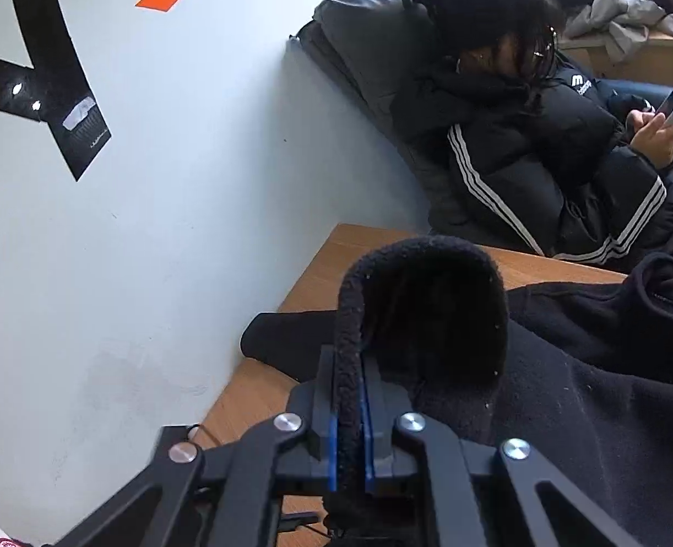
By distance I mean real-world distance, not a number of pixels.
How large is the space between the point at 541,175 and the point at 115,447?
3.332ft

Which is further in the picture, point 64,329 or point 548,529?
point 64,329

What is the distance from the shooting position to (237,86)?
60.9 centimetres

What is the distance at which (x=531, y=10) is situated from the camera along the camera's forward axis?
0.35m

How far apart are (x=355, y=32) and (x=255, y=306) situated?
2.000 feet

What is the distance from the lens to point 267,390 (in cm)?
62.3

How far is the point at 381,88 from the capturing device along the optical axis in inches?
23.81

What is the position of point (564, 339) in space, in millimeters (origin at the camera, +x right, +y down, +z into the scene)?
(255, 75, 316)

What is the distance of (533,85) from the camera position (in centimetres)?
43.6

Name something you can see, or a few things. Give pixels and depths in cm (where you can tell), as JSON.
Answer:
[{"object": "sleeve cuff", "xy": [428, 310]}, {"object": "fleece", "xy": [604, 415]}, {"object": "phone", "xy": [671, 107]}, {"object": "seated person", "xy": [549, 140], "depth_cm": 44.0}]

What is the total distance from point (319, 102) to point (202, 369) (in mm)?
658

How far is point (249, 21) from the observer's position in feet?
1.89

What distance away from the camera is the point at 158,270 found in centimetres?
60.9

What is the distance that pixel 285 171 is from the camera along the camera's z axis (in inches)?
28.02

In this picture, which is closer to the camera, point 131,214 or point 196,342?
point 131,214

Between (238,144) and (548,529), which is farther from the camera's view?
(238,144)

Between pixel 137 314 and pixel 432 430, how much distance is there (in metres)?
0.68

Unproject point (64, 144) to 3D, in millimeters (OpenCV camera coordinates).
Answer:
(-500, -233, 441)
